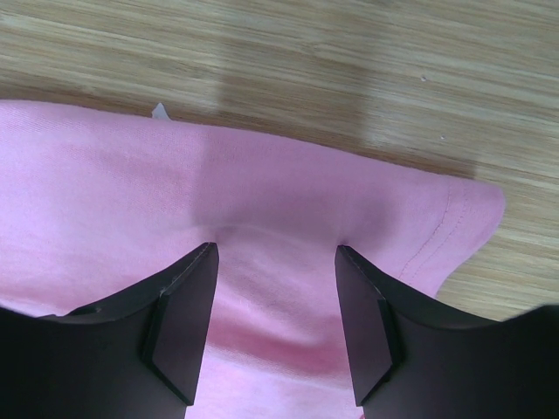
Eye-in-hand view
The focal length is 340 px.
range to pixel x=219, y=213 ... 0.151 m
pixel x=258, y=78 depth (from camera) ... 0.142 m
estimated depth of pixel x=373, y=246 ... 0.153 m
